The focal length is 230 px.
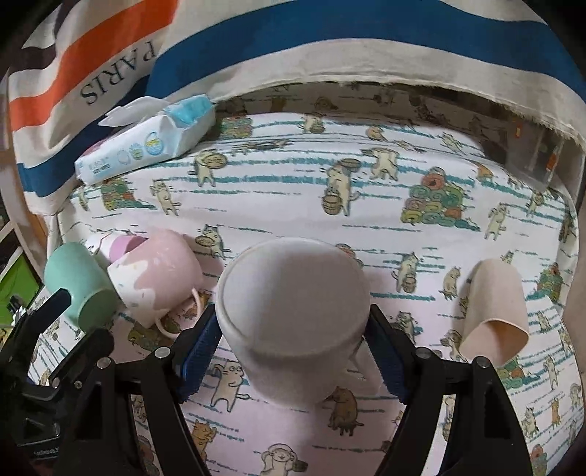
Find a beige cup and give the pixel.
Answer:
[494, 315]

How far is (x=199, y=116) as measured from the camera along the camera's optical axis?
8.57 inches

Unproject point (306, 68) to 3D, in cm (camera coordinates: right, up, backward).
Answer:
(1.3, 18.2, -17.6)

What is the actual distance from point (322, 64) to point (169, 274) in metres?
0.258

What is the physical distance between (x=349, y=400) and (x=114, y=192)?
0.373 metres

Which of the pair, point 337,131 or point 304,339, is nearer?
point 304,339

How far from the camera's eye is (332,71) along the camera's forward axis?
166 mm

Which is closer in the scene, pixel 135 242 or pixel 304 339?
pixel 304 339

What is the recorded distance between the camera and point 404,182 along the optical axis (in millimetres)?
183

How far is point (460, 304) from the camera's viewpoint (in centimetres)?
21.8

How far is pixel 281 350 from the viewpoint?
0.081 meters

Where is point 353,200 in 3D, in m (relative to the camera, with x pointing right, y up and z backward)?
(0.057, 0.043, -0.203)

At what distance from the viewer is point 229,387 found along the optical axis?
0.167 m

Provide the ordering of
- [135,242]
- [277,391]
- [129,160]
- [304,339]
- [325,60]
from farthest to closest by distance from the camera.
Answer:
1. [135,242]
2. [129,160]
3. [325,60]
4. [277,391]
5. [304,339]

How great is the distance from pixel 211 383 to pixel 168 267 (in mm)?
120

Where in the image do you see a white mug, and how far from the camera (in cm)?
[293,315], 9.3 cm

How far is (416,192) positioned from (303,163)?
0.111 m

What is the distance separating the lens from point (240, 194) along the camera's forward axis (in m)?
0.218

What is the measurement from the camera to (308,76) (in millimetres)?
181
